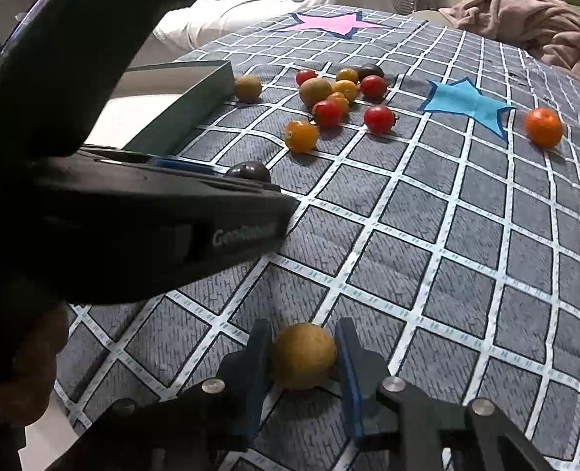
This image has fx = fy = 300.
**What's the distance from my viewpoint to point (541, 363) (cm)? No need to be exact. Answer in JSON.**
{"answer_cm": 10}

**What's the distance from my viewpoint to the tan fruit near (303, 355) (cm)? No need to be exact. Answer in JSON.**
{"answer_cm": 10}

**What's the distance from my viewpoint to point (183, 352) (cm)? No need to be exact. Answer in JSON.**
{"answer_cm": 13}

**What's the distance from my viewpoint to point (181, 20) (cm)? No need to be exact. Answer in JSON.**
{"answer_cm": 122}

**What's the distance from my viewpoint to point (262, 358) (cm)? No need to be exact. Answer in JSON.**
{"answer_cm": 9}

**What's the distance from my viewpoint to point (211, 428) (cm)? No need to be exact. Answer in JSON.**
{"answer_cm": 6}

